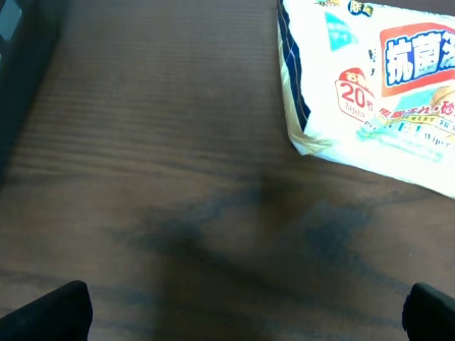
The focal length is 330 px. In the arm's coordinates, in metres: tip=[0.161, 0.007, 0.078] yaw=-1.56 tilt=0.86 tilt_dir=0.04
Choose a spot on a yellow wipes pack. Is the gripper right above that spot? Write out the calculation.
Yellow wipes pack: at (425, 97)
Going straight down, the gripper lands at: (246, 311)
Offset right in the picture ≈ 0.097 m
Offset up in the picture ≈ 0.107 m
Picture right, in the arm's axes = (cos(yaw), sin(yaw)) = (cos(-1.56), sin(-1.56)) = (0.011, -1.000)
Picture up, in the arm's axes = (-sin(yaw), cos(yaw)) = (1.000, 0.011)
Move = offset right · picture right + offset up · picture up = 0.097 · (0.011, -1.000) + 0.107 · (1.000, 0.011) = (0.108, -0.096) m
Goal = tip + move = (0.161, 0.007) + (0.108, -0.096) = (0.269, -0.089) m
Length of the move = √(0.108² + (-0.096)²) = 0.144 m
Lined up (within 0.02 m)? 0.144 ≥ 0.02, so no
